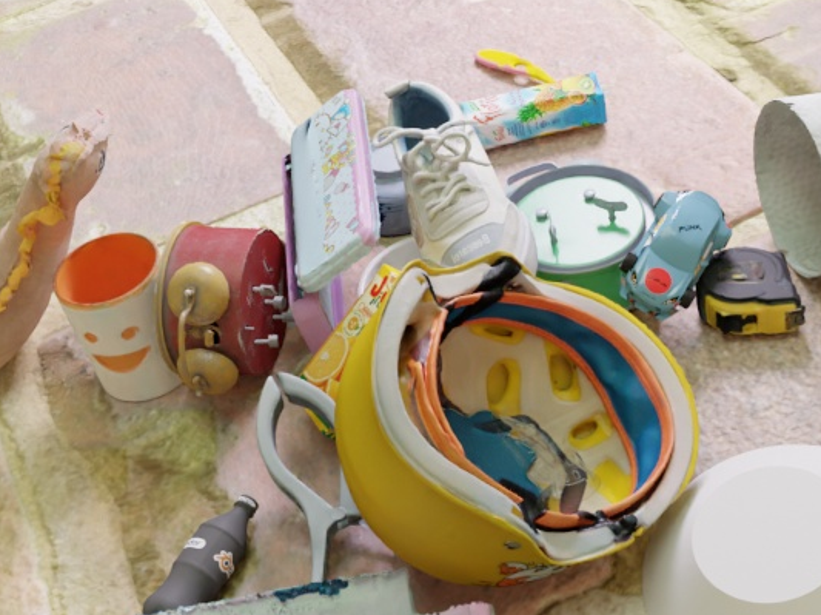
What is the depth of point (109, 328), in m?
1.035
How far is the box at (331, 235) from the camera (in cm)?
109.2
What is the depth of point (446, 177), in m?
1.008
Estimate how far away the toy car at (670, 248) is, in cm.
100.8
